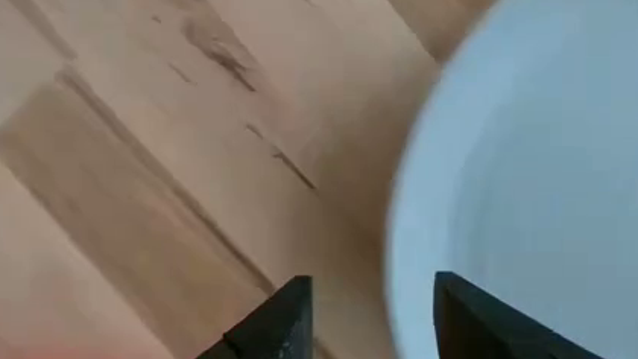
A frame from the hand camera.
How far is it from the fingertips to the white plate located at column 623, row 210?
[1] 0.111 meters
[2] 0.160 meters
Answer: 1
